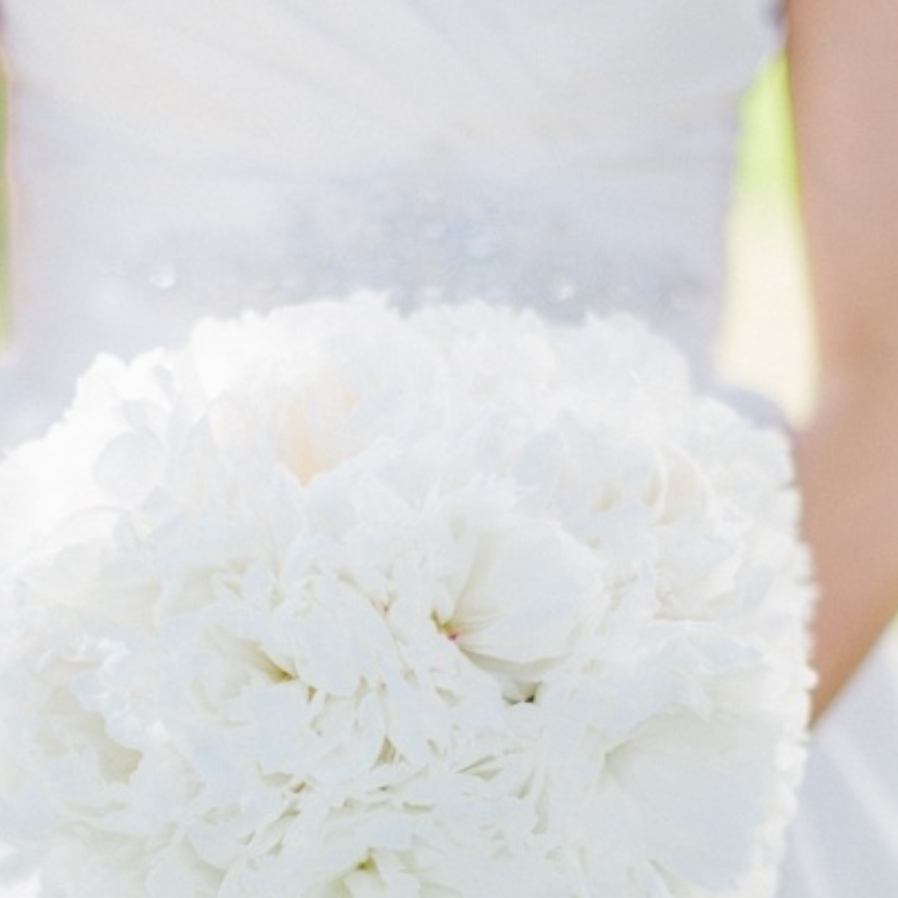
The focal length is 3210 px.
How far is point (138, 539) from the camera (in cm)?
89.4
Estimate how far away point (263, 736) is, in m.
0.882
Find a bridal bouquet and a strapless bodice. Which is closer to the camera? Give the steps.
Bridal bouquet: pixel (385, 705), depth: about 88.6 cm
Strapless bodice: pixel (374, 61), depth: about 125.0 cm
Compare the depths: 88.6 < 125.0
Closer: bridal bouquet
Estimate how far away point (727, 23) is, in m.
1.251
